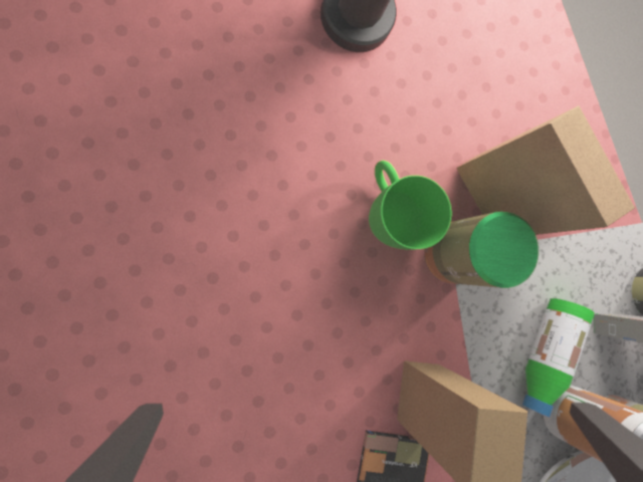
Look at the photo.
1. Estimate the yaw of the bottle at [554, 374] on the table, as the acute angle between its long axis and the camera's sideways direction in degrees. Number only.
66
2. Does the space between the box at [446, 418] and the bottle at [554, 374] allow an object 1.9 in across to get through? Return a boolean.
True
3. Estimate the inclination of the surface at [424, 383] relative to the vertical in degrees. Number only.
0
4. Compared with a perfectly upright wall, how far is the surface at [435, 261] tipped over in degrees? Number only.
0
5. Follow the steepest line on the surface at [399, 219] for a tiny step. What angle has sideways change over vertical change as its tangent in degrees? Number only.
90
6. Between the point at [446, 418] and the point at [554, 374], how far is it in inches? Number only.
7.0
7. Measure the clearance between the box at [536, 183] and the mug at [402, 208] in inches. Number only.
2.5
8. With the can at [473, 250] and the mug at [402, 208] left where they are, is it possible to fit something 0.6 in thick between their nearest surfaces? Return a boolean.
False
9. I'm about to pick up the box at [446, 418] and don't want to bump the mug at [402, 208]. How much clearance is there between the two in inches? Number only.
5.1
